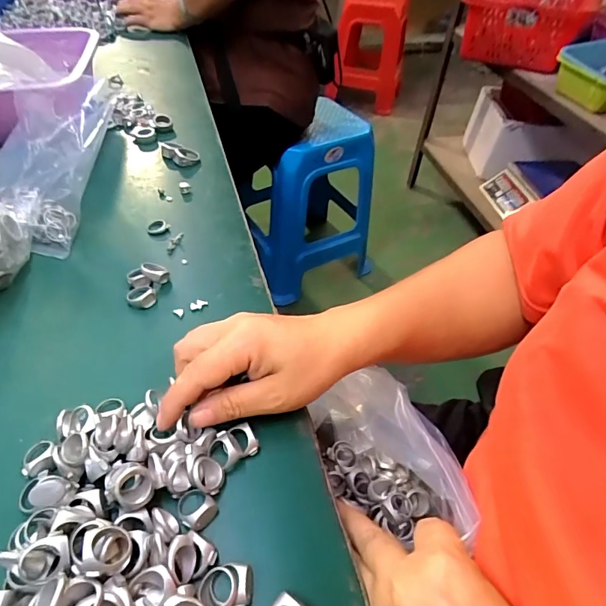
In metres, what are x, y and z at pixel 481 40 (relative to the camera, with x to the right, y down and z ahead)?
(0.423, -0.627, 1.074)

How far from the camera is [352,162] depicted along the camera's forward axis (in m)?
1.148

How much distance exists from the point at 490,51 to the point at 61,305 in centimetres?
115.9

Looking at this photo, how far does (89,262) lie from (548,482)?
387mm

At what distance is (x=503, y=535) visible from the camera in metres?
0.224

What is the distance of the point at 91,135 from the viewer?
1.351 feet

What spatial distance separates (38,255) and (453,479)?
1.322 feet

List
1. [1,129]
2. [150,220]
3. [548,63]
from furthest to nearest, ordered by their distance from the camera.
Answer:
[548,63] > [1,129] > [150,220]

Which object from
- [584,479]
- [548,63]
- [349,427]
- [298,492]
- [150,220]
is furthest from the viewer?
[548,63]

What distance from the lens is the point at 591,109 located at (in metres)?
0.947

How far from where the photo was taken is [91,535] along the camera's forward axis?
19.1 cm

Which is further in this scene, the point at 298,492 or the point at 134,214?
the point at 134,214

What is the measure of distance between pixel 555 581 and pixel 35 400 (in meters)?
0.319

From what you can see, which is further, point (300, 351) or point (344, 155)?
point (344, 155)

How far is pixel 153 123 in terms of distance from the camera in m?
0.565

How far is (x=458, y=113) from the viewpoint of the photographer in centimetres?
185.7

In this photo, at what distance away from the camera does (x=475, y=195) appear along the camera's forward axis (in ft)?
4.953

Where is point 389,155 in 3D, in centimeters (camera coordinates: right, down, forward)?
(37.1, -64.5, 191.3)

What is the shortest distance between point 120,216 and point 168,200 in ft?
0.182

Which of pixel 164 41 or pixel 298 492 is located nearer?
pixel 298 492

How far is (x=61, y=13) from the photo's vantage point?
34.31 inches

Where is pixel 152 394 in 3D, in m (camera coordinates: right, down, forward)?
(-0.103, 0.062, 0.278)

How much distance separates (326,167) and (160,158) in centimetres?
66.5
